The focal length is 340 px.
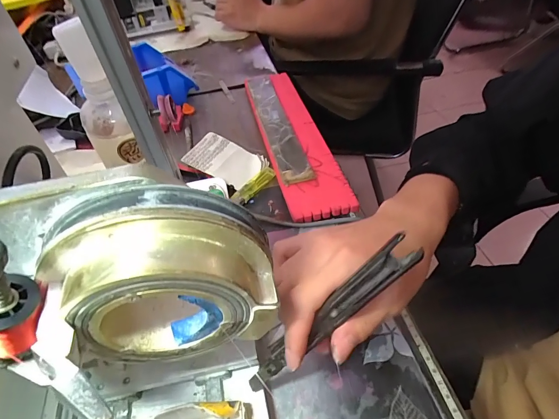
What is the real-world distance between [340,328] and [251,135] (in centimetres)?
37.8

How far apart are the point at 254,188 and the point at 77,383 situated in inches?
12.67

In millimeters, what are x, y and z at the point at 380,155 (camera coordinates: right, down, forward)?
(265, -144, 910)

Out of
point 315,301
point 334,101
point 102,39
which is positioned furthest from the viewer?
point 334,101

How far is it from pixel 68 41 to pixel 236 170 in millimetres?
229

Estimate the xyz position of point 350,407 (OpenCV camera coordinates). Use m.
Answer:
(0.057, 0.159, 0.275)

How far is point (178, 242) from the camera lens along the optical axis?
0.497 ft

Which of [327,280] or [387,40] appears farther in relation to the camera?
[387,40]

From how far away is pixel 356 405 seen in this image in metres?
0.276

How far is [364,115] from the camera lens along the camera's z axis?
34.43 inches

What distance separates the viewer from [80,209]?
0.152 meters

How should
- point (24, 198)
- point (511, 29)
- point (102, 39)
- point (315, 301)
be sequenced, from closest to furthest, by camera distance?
point (24, 198) < point (315, 301) < point (102, 39) < point (511, 29)

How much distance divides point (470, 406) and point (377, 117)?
65.5cm

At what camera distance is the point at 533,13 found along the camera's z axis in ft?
6.017

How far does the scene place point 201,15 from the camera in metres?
0.792

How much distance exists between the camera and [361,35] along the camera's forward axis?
0.700 m

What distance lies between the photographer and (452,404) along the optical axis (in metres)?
0.275

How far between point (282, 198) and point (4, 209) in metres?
0.304

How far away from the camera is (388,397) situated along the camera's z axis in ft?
0.916

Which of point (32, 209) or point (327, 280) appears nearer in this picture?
point (32, 209)

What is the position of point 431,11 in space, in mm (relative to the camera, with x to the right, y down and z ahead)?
(350, -457, 796)

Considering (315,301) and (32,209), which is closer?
(32,209)

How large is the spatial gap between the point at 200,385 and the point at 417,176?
26.6 centimetres
